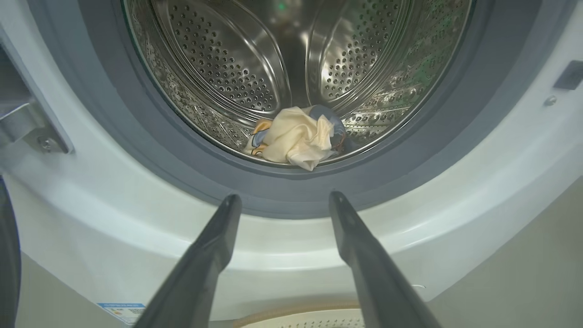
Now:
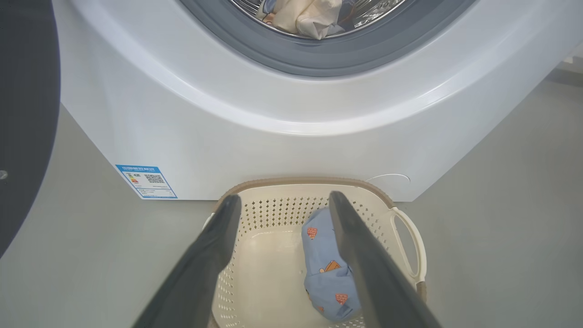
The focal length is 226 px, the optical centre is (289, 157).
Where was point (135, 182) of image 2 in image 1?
[119, 314]
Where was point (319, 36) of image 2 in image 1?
[310, 168]
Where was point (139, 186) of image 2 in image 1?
[123, 316]
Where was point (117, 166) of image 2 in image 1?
[99, 304]
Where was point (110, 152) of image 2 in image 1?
[91, 294]
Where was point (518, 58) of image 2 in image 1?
[526, 190]
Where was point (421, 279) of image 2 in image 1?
out of view
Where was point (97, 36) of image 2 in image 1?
[72, 212]
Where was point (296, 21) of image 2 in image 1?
[286, 155]
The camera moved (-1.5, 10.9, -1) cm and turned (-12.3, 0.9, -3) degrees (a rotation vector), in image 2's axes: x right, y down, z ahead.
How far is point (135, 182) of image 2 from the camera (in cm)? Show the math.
In image 1: (119, 314)
Lens distortion: too large to triangulate
Estimated depth ≈ 37.6 cm
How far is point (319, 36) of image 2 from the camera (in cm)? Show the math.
In image 1: (310, 168)
Lens distortion: small
Corrected for the turn = (310, 168) rotated by (12.3, -0.9, 3) degrees = (307, 120)
Disparity in y = 120 - 36 = 84 px
Pixels from centre = 120 - 157 = -37 px
Depth = (focal length * move down - pixels from centre * move ahead) / disparity = (226 * 10.9 - (-37) * (-1)) / 84 = (2463.4 - 37) / 84 = 2426.4 / 84 = 28.9 cm
